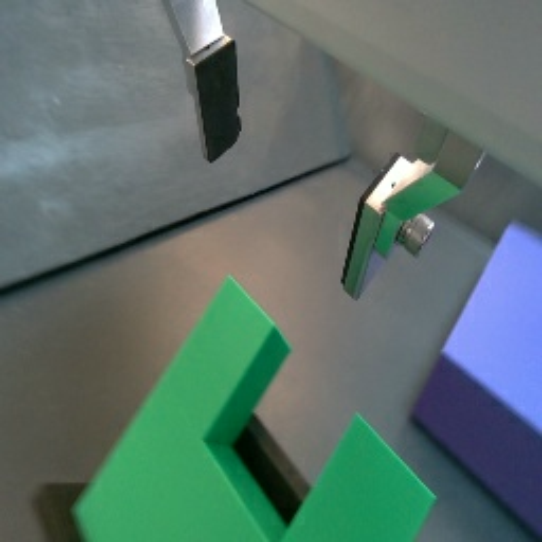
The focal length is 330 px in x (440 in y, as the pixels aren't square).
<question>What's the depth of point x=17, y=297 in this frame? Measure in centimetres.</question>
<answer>Point x=17, y=297 sits about 24.1 centimetres away.</answer>
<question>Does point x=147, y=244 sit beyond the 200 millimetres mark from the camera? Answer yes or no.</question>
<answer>Yes.</answer>
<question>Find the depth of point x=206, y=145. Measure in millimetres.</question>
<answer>Approximately 159 millimetres.</answer>
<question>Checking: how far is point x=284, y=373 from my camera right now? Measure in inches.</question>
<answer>It's about 9.6 inches away.</answer>
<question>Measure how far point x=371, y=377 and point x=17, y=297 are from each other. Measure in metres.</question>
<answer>The distance is about 0.270 metres.</answer>
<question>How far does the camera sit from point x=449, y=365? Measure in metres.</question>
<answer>The camera is 0.206 metres from point x=449, y=365.</answer>
